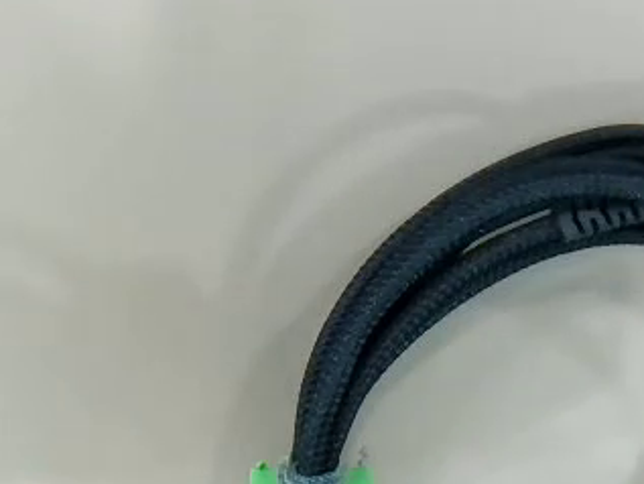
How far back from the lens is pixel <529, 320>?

16.1cm.

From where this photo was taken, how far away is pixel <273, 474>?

13.9cm.

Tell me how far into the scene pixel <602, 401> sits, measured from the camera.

16.6cm.

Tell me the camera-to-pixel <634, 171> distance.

14.2cm.

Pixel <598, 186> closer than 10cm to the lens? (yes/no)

No.

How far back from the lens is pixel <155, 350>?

15.4cm.

